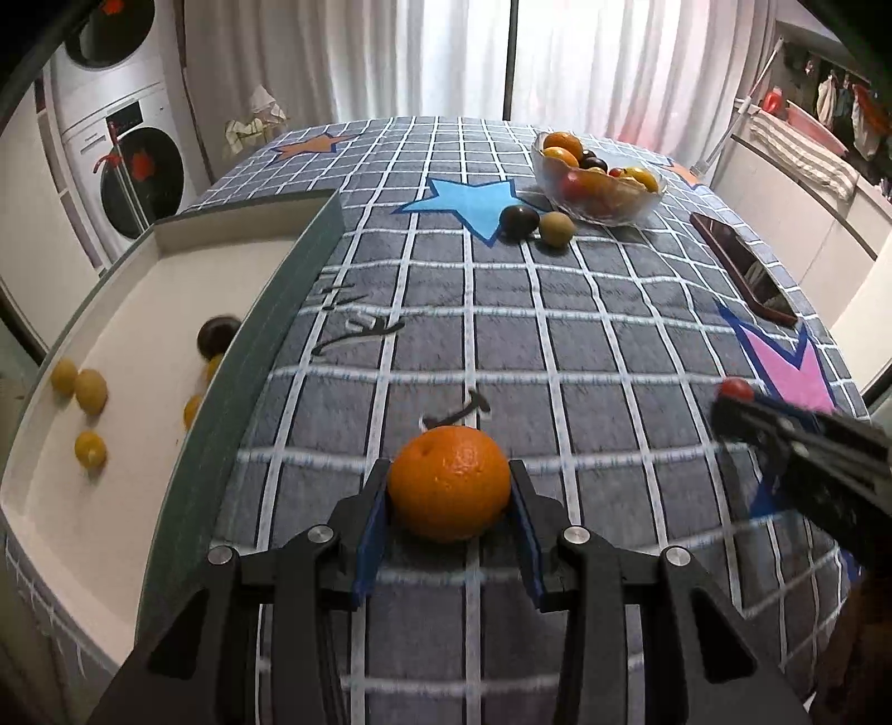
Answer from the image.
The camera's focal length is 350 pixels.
(1) Would it be false to say the large orange at (450, 477) is to the right of the red tomato at (738, 388) from the camera's view?
Solution: yes
(2) Would the red tomato at (738, 388) survive a crop that discards the right half of the image?
Solution: no
